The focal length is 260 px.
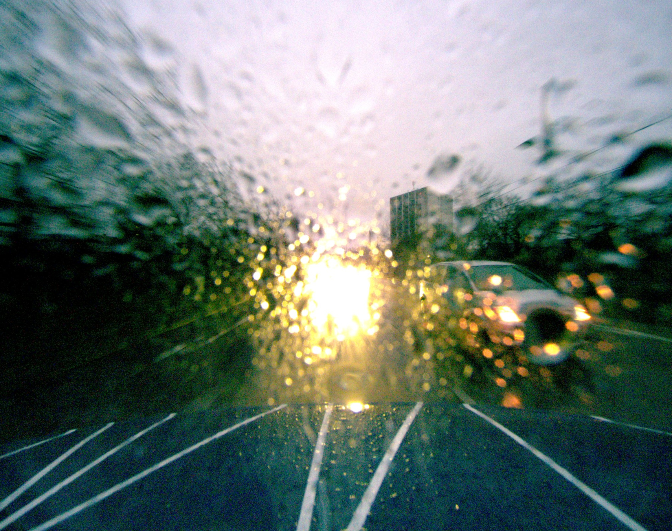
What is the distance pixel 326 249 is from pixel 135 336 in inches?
2093

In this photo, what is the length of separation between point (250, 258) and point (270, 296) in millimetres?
13781

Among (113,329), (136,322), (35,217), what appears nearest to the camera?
(113,329)

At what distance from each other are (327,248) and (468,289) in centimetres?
5455

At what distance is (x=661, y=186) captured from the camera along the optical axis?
15191mm

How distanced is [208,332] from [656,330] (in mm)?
10982

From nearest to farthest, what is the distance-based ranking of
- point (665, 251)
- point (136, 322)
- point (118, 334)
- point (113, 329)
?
point (118, 334), point (113, 329), point (136, 322), point (665, 251)

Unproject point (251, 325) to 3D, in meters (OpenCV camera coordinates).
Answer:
(-2.59, 1.84, 7.93)

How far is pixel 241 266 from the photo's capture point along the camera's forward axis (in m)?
27.6

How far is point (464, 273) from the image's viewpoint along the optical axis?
6.65 metres

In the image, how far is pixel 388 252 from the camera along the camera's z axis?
75.5m

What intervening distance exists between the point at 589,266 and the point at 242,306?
136 feet

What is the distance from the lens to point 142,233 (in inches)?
508

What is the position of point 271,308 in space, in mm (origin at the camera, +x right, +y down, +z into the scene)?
(-2811, 1890, 11376)

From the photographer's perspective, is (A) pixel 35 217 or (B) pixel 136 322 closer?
(B) pixel 136 322

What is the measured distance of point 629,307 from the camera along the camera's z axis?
9.04 meters

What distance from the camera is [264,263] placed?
32.3 meters

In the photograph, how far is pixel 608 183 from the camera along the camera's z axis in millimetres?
28987

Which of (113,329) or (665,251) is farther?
(665,251)

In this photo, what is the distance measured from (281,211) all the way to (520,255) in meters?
44.3

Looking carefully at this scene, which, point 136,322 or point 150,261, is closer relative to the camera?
point 136,322

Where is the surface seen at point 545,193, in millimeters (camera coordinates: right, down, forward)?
(8140, -2790, 10415)

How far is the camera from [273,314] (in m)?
9.82
